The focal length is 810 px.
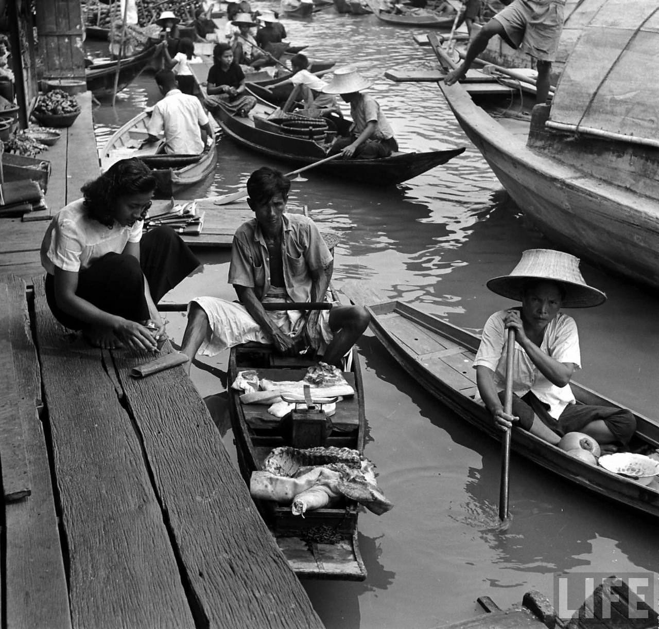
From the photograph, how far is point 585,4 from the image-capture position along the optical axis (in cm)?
761

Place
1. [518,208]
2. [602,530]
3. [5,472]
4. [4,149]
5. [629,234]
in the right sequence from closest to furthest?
[5,472] < [602,530] < [629,234] < [4,149] < [518,208]

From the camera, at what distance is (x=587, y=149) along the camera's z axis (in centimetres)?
636

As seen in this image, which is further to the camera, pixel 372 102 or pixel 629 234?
pixel 372 102

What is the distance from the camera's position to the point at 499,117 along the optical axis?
9.49 meters

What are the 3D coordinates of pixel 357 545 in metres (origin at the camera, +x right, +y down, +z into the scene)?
(0.10, 0.85, 2.96)

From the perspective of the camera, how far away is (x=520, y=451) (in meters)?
4.04

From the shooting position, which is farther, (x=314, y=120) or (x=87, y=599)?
(x=314, y=120)

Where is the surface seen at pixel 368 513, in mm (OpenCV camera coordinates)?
(182, 933, 3803)

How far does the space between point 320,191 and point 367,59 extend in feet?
32.4

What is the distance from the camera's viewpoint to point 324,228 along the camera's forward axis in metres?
7.97

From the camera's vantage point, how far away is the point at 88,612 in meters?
2.12

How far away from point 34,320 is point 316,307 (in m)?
1.43

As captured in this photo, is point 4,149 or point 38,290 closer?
point 38,290

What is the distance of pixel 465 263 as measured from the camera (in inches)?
282

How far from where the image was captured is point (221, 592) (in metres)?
2.22

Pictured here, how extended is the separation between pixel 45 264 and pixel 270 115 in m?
7.54

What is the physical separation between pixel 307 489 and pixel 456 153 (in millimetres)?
5865

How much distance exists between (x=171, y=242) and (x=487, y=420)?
193 cm

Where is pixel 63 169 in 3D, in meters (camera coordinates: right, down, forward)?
(-2.27, -1.24, 6.92)

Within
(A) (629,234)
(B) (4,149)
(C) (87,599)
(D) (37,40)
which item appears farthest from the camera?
(D) (37,40)

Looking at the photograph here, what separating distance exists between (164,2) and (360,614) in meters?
18.6

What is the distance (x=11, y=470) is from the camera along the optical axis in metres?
2.63
